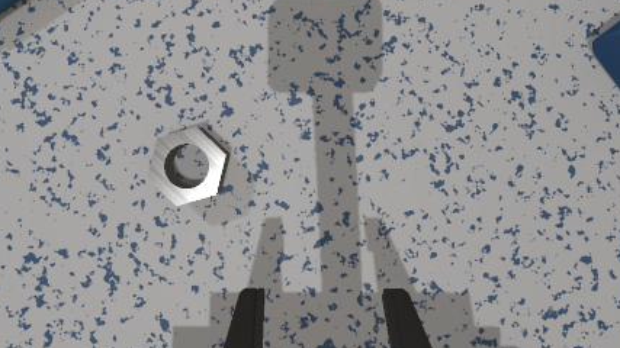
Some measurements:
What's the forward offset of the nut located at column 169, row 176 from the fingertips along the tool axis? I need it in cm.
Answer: 5.2 cm
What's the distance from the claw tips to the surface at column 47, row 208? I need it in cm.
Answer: 11.8 cm
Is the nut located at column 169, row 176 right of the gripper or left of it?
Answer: left
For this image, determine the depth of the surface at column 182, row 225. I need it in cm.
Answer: 17.6 cm
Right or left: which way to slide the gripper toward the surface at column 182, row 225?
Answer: left
